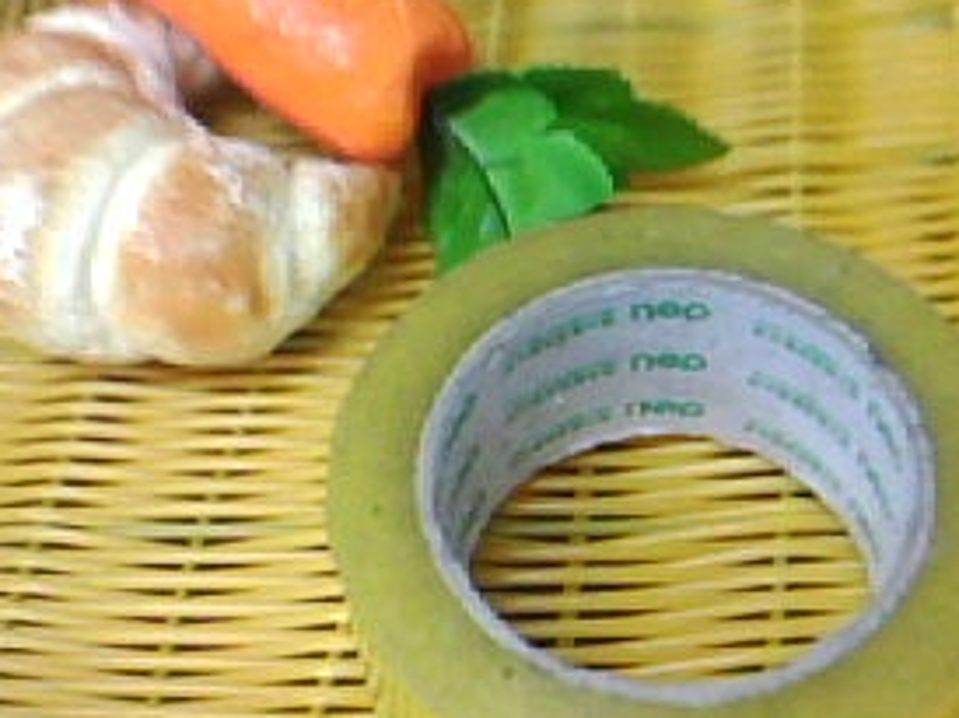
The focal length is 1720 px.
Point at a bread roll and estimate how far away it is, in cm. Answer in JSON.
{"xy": [113, 229], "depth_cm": 32.8}
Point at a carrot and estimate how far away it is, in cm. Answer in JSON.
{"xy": [323, 33], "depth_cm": 35.2}
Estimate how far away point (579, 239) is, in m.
0.309
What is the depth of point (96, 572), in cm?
33.1
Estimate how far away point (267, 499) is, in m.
0.339
